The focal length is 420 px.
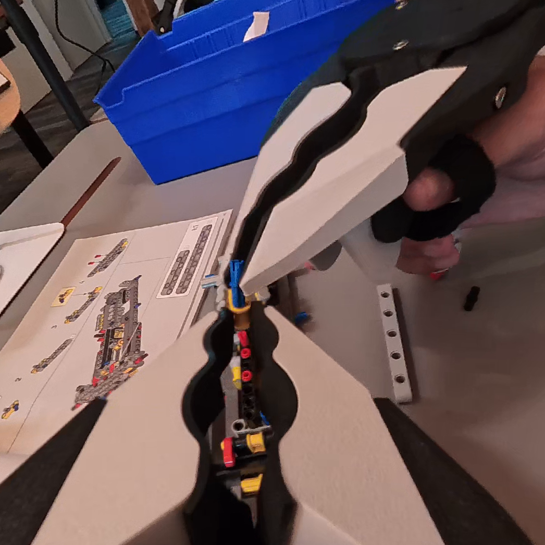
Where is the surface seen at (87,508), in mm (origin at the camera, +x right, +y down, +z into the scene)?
(-31, 40, 62)

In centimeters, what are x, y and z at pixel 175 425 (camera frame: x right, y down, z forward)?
(-2.1, 3.3, 8.2)

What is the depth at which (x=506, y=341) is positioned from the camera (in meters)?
0.23

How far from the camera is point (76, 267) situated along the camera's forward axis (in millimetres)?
426

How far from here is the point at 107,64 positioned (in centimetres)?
466.1

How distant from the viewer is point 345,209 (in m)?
0.14

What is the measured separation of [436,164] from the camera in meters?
0.16

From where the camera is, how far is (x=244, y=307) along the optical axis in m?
0.14

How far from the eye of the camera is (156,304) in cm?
33.9

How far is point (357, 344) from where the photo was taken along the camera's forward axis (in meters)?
0.25

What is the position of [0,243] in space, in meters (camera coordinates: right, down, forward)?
(-0.348, -0.031, 0.531)

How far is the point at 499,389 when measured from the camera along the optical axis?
0.680 ft
